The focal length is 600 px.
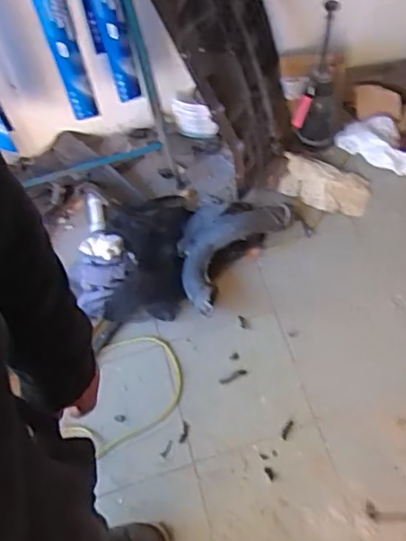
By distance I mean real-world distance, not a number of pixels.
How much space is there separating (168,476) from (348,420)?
0.45 m

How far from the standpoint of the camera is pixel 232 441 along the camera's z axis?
1460 mm

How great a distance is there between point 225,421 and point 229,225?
501 mm

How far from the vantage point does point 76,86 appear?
1428mm

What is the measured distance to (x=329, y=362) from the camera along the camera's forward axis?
1530mm

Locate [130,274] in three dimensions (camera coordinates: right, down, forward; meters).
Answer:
(-0.186, 0.003, 1.601)

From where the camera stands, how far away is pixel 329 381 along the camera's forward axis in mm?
1508

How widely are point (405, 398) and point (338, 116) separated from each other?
826 mm

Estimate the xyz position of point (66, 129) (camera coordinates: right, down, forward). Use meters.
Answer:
(-0.399, -0.421, 1.755)

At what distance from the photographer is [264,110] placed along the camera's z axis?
63.48 inches

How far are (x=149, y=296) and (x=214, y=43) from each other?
664mm

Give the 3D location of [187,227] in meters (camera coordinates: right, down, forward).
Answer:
(-0.039, -0.124, 1.635)

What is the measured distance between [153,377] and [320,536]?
1.732ft

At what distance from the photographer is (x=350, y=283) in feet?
5.33

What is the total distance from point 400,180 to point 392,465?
2.649ft

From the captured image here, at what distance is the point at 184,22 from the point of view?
4.163ft

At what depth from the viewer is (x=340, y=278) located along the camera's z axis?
1635 millimetres

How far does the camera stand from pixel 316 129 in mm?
1736
